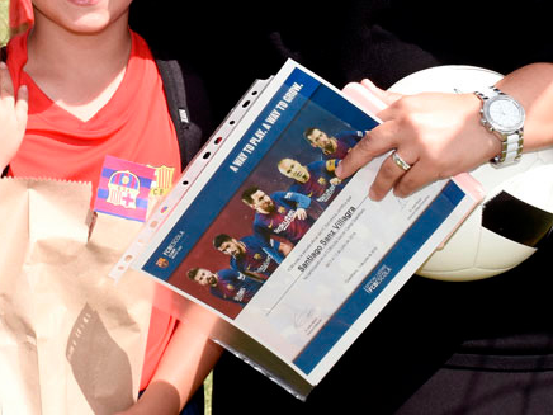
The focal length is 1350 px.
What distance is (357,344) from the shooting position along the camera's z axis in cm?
224

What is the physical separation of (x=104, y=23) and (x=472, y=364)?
803mm

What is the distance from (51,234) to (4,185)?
0.32ft

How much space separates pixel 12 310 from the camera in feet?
6.25

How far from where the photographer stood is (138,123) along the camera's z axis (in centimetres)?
221

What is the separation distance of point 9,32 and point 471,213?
99 cm

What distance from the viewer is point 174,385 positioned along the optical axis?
86.9 inches

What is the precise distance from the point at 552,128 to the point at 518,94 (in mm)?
69

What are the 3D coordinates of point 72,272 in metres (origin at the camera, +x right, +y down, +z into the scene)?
(-0.30, 0.09, 1.95)

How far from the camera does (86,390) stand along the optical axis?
206 centimetres

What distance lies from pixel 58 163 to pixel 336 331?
1.70 ft

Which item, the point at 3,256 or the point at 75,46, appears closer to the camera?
the point at 3,256

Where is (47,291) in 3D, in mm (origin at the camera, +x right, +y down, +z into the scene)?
(-330, 121, 1935)

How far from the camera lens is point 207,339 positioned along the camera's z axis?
2.27 m

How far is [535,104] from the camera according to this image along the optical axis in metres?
1.97

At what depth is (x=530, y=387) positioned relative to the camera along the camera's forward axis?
2205 mm

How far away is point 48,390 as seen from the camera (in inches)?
76.7

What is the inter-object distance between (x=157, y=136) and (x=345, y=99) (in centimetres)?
46

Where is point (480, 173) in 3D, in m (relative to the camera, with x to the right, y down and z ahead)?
(0.30, -0.05, 2.05)
